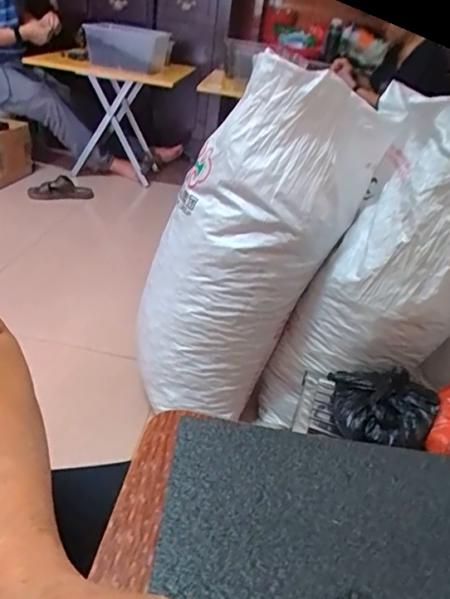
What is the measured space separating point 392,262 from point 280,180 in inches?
9.08

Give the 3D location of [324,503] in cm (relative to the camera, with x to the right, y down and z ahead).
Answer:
(6.6, 13.6, 32.0)

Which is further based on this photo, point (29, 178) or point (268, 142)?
point (29, 178)

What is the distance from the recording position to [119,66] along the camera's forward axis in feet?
6.741

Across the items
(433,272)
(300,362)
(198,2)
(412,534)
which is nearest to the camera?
(412,534)

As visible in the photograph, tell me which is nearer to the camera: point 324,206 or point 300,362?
point 324,206

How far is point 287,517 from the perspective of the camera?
30.7 centimetres

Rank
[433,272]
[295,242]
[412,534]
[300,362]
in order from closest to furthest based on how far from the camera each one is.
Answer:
[412,534] < [433,272] < [295,242] < [300,362]

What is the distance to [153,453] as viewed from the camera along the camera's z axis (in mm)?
346

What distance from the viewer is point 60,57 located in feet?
6.821

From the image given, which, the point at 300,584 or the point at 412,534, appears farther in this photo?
the point at 412,534

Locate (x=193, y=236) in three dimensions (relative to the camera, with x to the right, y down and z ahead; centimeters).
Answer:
(-5.7, -11.7, 88.0)

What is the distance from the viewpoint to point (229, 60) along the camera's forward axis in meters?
2.298

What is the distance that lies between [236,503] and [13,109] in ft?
7.660

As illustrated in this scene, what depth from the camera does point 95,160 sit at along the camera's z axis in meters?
2.346

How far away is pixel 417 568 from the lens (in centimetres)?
29.1

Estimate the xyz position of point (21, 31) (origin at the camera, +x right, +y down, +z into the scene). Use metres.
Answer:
(-0.895, -1.179, 2.107)

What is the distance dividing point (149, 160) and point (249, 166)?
6.070 feet

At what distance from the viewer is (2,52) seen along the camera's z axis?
2.117 metres

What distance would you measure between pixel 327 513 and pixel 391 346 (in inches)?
24.32

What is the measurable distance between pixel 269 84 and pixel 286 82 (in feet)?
0.107

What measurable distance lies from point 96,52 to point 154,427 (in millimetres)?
2010

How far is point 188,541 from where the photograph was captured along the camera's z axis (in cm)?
28.3
